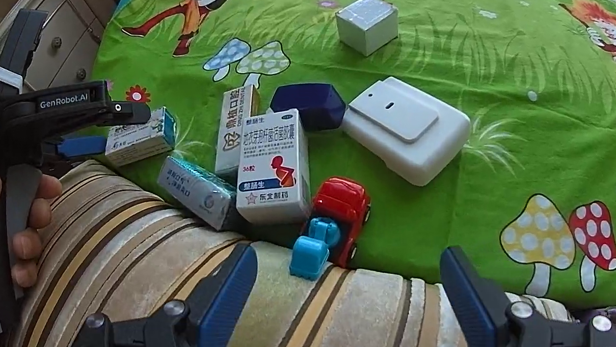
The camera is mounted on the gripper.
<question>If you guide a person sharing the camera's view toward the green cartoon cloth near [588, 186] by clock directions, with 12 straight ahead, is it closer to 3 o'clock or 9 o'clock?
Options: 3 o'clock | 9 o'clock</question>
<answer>3 o'clock</answer>
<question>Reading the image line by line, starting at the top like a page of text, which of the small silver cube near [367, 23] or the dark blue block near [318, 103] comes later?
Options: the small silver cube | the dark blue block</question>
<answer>the dark blue block</answer>
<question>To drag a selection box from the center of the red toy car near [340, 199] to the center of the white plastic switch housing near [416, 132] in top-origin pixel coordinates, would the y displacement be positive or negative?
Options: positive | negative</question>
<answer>negative</answer>
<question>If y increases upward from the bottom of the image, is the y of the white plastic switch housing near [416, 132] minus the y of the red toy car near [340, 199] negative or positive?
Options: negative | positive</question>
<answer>positive</answer>
